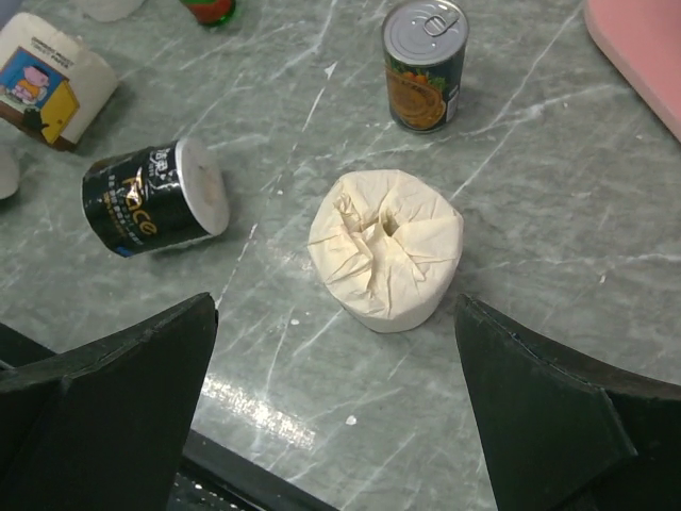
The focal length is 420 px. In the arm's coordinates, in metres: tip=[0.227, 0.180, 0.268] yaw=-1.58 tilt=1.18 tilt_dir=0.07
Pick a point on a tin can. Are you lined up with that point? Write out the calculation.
Tin can: at (424, 31)
Going straight down, the gripper lands at: (396, 353)
Gap right in the image ~ 0.042 m
Gap up in the image ~ 0.262 m
Image right, in the arm's axes = (cos(yaw), sin(yaw)) = (cos(-1.58), sin(-1.58)) = (-0.009, -1.000)
Image up, in the arm's axes = (-sin(yaw), cos(yaw)) = (1.000, -0.009)
Move = gap right * image right + gap up * image up = 0.042 * (-0.009, -1.000) + 0.262 * (1.000, -0.009) = (0.262, -0.044) m
New position = tip + move = (0.227, 0.180) + (0.262, -0.044) = (0.489, 0.136) m
Length of the move = sqrt(0.262**2 + (-0.044)**2) = 0.266 m
Lined up (within 0.02 m)? 0.266 >= 0.02, so no
